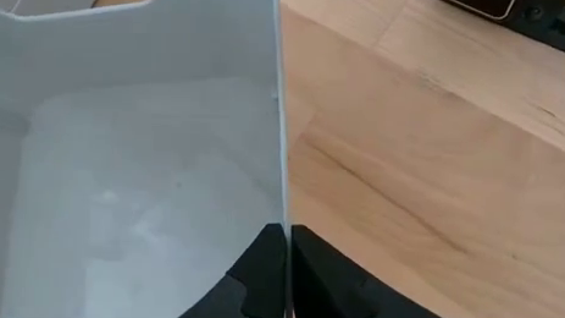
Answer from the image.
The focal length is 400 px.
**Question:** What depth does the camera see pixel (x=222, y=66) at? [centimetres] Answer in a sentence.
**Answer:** Along the camera's viewing axis, pixel (x=222, y=66) is 20.3 centimetres out.

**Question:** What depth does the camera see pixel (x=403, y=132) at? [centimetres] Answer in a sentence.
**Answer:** Along the camera's viewing axis, pixel (x=403, y=132) is 22.7 centimetres out.

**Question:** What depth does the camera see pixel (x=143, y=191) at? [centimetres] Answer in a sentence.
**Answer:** Along the camera's viewing axis, pixel (x=143, y=191) is 20.3 centimetres out.

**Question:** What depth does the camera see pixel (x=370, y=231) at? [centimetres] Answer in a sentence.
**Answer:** Along the camera's viewing axis, pixel (x=370, y=231) is 22.0 centimetres out.

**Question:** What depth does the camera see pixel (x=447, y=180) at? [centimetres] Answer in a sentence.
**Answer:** Along the camera's viewing axis, pixel (x=447, y=180) is 21.5 centimetres out.

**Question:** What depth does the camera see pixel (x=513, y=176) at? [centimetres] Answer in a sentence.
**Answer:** Along the camera's viewing axis, pixel (x=513, y=176) is 20.6 centimetres out.

